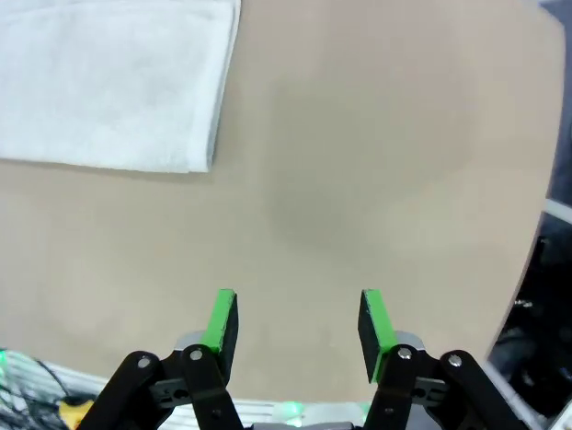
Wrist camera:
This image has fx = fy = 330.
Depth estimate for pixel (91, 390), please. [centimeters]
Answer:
approx. 53.3 cm
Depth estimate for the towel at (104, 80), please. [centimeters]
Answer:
approx. 27.0 cm
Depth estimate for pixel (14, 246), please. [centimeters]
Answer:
approx. 30.0 cm
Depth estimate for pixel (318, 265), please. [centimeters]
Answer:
approx. 34.7 cm
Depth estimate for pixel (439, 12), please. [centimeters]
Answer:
approx. 28.6 cm
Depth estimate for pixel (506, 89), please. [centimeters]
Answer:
approx. 31.6 cm
